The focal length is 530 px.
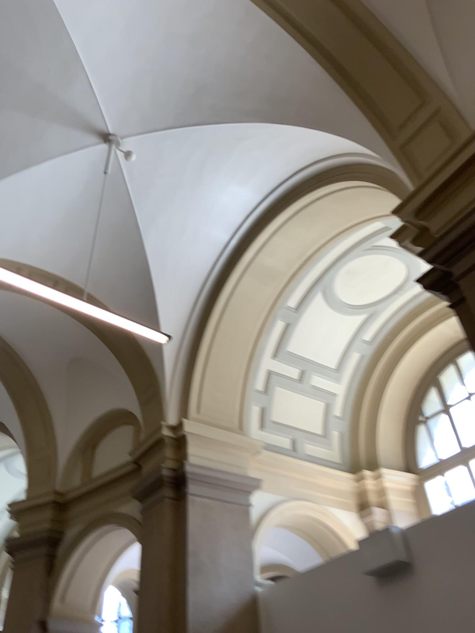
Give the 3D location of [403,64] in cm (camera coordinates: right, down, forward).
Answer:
(126, -192, 402)

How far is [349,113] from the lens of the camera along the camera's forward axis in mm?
4402

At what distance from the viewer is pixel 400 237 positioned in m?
3.86

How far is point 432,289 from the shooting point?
3.69m

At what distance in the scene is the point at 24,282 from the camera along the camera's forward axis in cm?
379

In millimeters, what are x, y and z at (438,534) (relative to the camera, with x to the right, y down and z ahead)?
(1524, 1675, 4012)

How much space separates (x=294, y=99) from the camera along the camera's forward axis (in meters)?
4.68

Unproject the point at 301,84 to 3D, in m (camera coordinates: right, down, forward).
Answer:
(0.55, -2.02, 4.59)

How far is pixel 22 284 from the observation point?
3.76 metres

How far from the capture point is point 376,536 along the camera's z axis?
4426 millimetres

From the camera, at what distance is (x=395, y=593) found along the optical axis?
4098 millimetres

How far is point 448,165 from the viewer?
3.55 m

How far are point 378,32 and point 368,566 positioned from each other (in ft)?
14.0

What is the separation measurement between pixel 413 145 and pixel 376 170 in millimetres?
527
